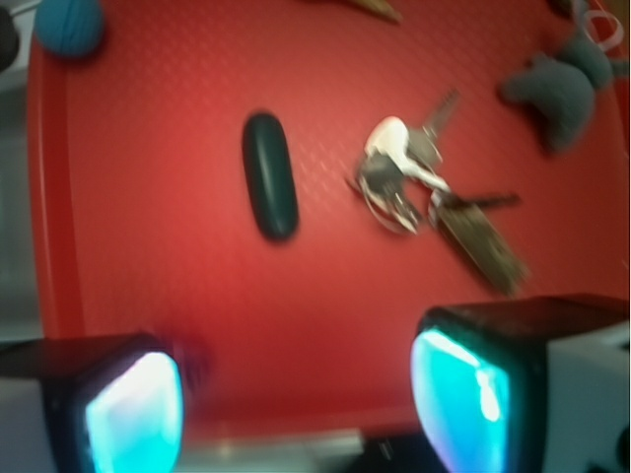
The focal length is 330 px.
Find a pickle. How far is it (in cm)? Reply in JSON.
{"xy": [268, 174], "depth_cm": 17.5}
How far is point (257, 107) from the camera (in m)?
0.194
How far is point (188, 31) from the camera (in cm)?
19.3
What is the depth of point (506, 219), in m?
0.195
